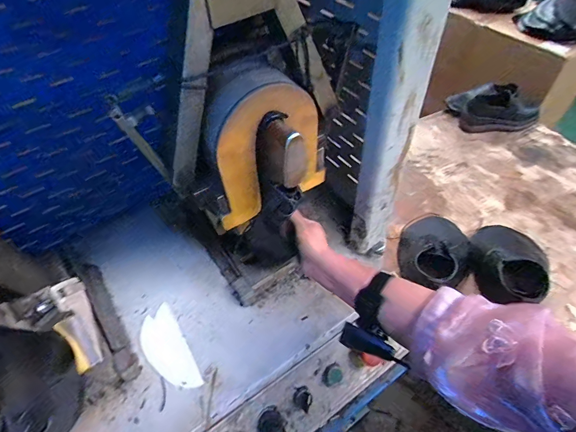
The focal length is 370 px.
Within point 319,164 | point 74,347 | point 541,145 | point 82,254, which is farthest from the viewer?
point 541,145

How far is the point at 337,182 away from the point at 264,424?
17.90 inches

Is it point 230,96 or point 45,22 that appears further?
point 45,22

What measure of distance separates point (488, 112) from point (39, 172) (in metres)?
1.277

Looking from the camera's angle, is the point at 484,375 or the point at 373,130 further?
the point at 373,130

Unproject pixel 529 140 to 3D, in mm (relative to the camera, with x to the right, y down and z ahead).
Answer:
(808, -252, 1222)

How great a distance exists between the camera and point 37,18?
522 mm

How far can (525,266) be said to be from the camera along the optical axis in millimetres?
784

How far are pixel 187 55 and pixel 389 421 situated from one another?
128.2cm

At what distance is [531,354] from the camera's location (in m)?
0.317

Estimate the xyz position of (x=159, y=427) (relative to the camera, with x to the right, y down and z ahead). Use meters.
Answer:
(-0.183, 0.303, 0.523)

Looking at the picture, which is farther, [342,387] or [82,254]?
[82,254]

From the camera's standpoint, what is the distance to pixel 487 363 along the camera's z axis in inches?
13.30

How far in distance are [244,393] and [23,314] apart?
0.315 m

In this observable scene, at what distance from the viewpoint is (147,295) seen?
2.135 ft

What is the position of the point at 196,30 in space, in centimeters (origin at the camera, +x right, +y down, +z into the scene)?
(-7.7, -15.7, 30.9)

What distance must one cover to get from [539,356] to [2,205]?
75.6 cm

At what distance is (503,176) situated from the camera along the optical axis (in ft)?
3.656

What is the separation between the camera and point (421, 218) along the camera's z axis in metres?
1.016

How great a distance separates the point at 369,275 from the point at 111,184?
49.3cm

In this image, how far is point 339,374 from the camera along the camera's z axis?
607 millimetres

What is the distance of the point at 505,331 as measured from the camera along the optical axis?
333 millimetres

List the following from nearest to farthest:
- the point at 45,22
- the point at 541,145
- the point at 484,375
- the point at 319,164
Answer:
1. the point at 484,375
2. the point at 319,164
3. the point at 45,22
4. the point at 541,145
